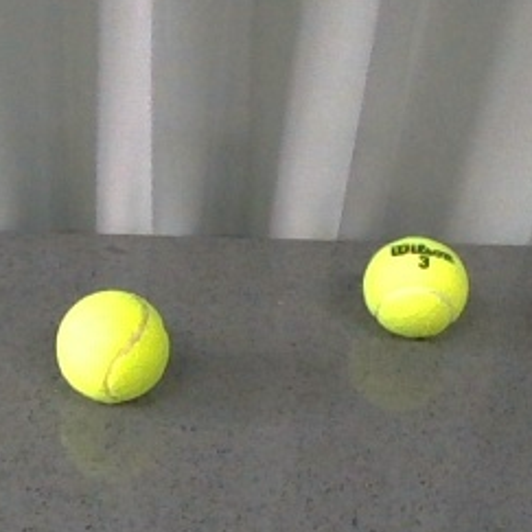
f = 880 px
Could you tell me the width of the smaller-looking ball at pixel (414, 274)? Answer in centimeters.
I'd put it at 6.7 cm.

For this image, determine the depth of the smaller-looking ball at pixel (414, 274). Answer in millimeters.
I'd say 573 mm.

